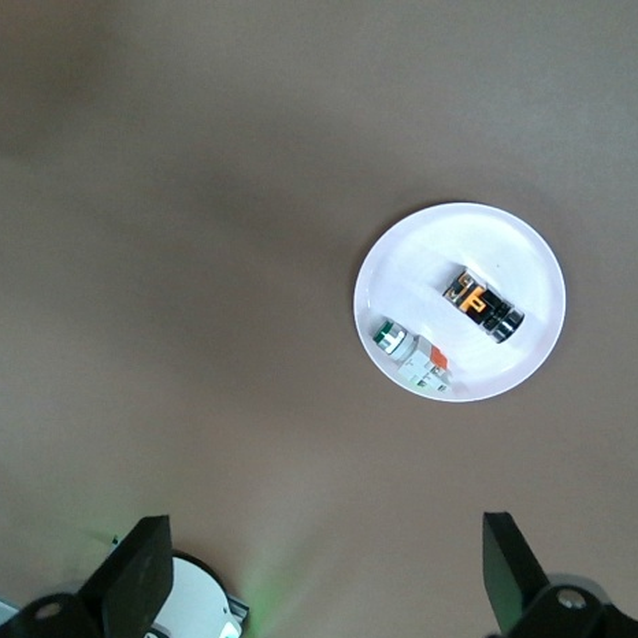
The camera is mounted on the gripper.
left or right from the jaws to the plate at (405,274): right
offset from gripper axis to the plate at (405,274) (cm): right 5.3, up 7.3
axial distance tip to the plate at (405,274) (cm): 32.5
